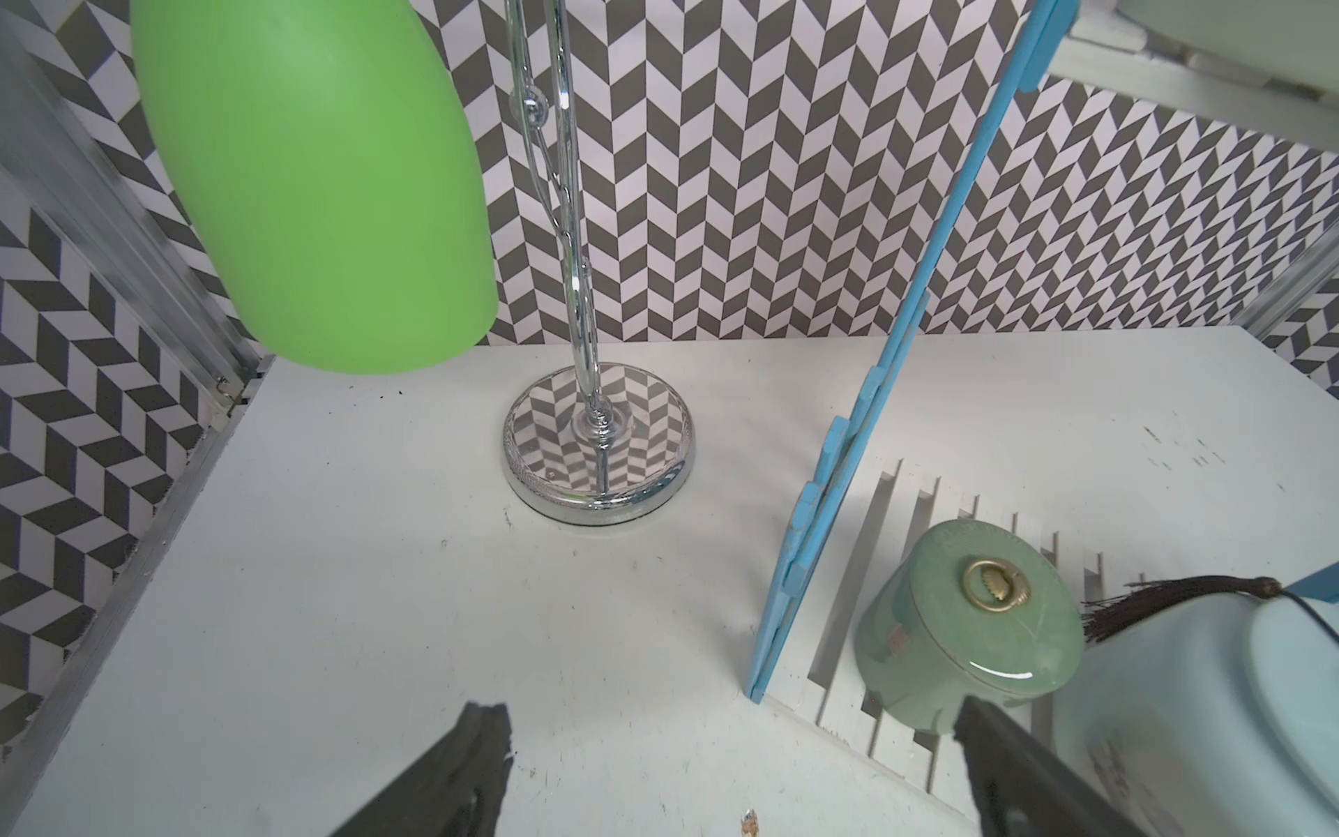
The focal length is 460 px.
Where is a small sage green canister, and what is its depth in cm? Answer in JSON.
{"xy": [969, 626], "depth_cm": 21.5}
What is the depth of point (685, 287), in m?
0.432
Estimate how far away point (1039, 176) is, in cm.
42.6
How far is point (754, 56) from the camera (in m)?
0.320
